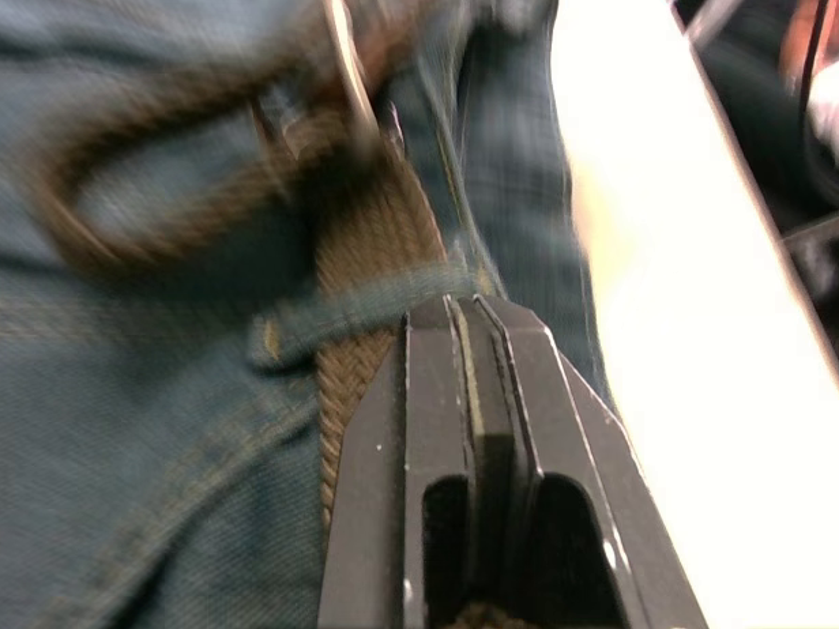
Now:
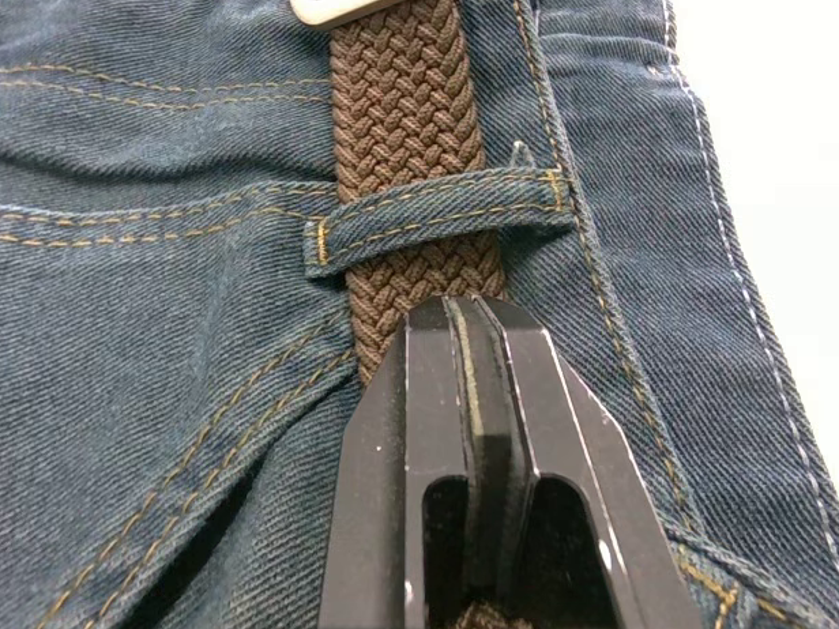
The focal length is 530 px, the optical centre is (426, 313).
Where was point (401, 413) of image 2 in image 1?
on the gripper
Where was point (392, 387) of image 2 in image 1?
on the gripper
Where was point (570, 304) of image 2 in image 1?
hidden
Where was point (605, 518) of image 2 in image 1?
on the gripper
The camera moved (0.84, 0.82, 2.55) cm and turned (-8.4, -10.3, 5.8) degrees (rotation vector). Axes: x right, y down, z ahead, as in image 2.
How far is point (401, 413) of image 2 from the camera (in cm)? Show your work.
Match in image 1: it moves with the camera, so can't triangulate
Estimated depth ≈ 6.2 cm
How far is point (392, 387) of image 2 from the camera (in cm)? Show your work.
Match in image 1: it moves with the camera, so can't triangulate
Estimated depth ≈ 6.6 cm
